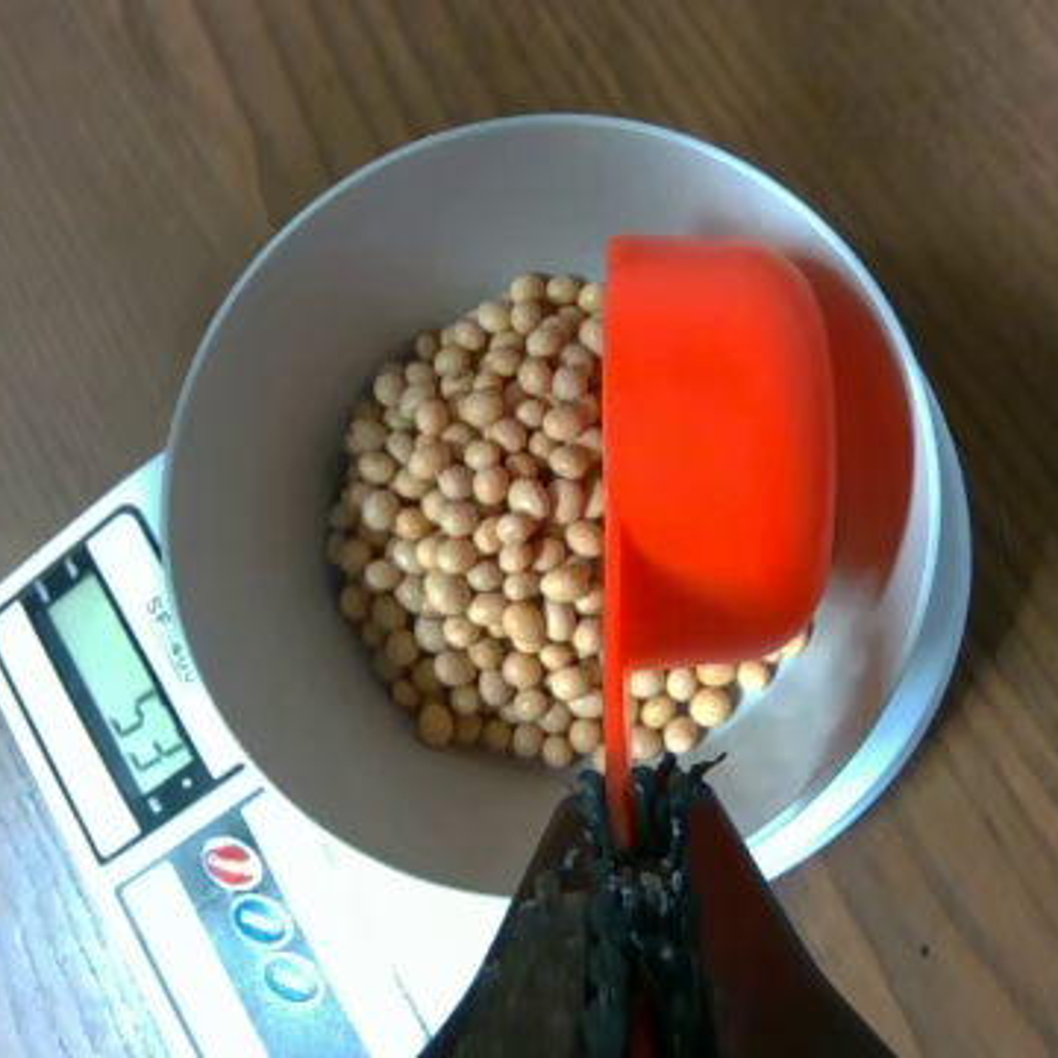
> how long is the thing, the orange scoop at [715, 362]
Tell me briefly.
around 0.054 meters
> Confirm or deny: the orange scoop at [715, 362] is wider than 0.04 meters. (Y/N)
N
> What's the camera depth reading for the scale at [304, 953]? Tell me briefly.
0.209 meters.
